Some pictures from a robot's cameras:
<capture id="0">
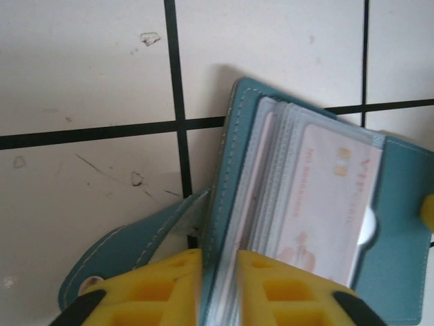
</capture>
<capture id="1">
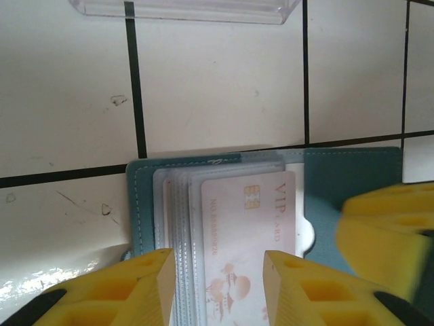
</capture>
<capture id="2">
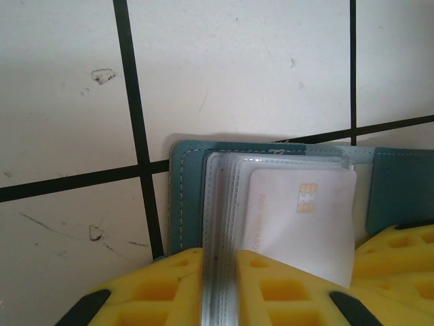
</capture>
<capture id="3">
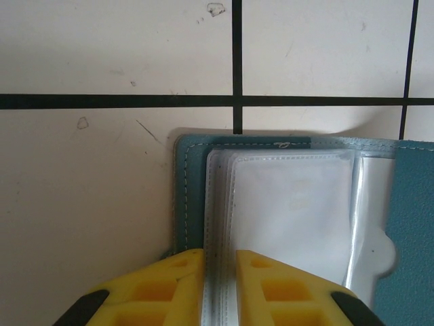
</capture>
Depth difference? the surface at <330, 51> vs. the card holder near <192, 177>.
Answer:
21 millimeters
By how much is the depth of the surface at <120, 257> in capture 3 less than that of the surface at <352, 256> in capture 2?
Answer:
32 millimeters
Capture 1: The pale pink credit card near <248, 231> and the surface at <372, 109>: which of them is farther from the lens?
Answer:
The surface at <372, 109>
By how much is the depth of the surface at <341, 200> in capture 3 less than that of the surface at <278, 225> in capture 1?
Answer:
29 millimeters
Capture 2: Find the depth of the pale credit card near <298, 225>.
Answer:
107 millimeters
